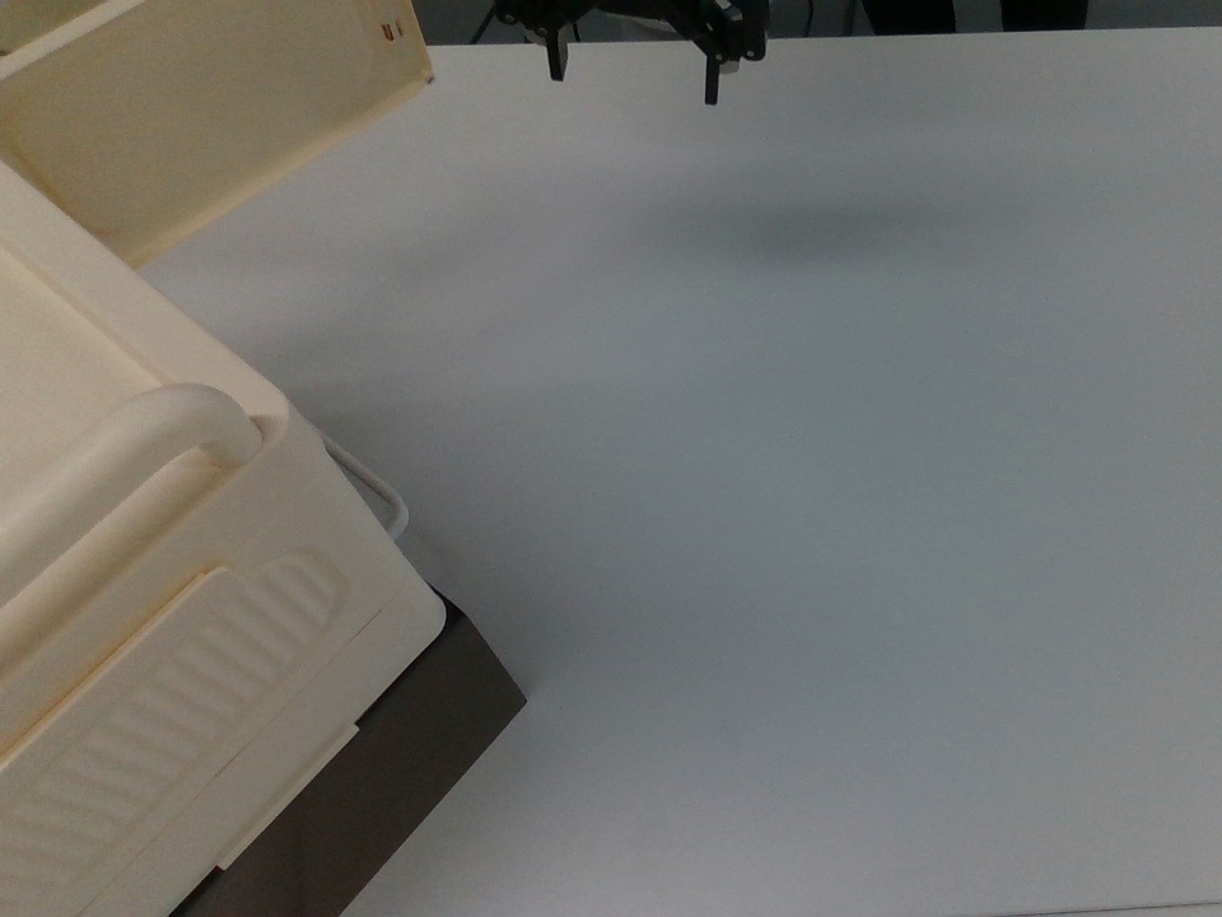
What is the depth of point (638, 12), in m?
0.629
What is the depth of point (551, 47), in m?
0.662
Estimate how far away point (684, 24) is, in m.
0.627
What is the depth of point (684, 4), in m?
0.619
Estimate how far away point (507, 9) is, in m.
0.637
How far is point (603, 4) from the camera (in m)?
0.627
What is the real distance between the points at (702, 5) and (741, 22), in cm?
2.8
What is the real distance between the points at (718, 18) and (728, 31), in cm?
1.0
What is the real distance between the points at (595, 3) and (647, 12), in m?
0.029
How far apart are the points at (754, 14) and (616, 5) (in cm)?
7.7
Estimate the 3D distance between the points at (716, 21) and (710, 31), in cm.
2.1
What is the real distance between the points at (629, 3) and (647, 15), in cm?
1.2
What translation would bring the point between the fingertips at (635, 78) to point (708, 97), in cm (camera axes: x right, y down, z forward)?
4.5, 1.4, -0.7
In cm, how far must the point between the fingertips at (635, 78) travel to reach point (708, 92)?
4.8
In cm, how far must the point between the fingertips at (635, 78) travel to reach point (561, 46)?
4.9
